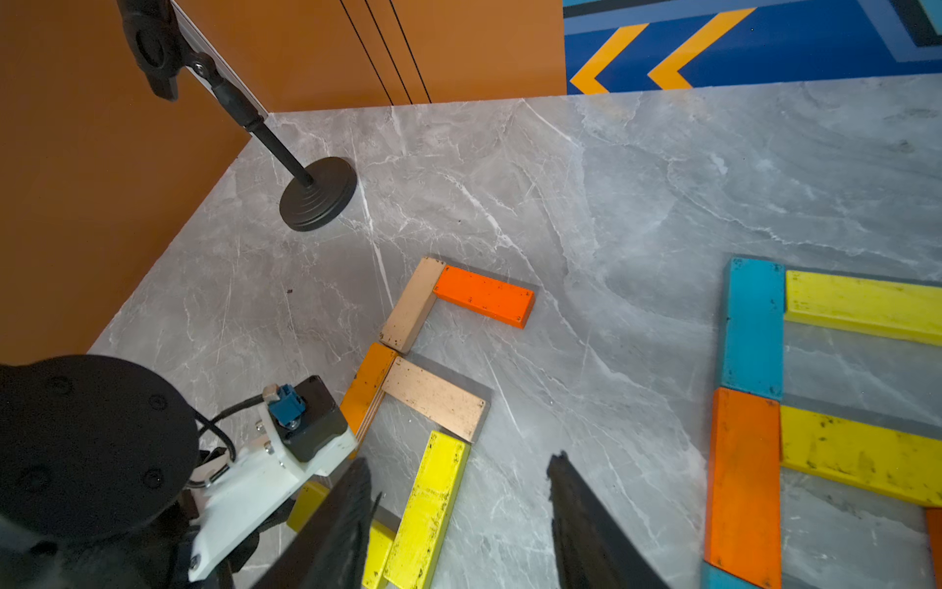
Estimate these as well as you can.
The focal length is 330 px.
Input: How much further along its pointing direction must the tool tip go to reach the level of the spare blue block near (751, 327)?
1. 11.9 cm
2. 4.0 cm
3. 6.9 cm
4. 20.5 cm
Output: 1.
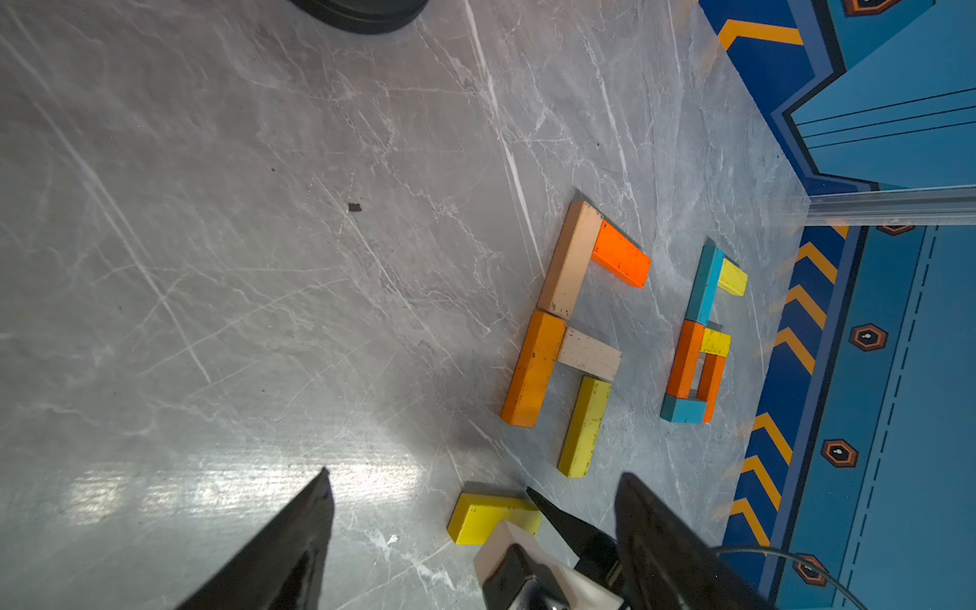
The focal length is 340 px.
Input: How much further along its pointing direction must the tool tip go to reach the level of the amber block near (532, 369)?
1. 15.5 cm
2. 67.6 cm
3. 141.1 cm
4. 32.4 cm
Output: 1.
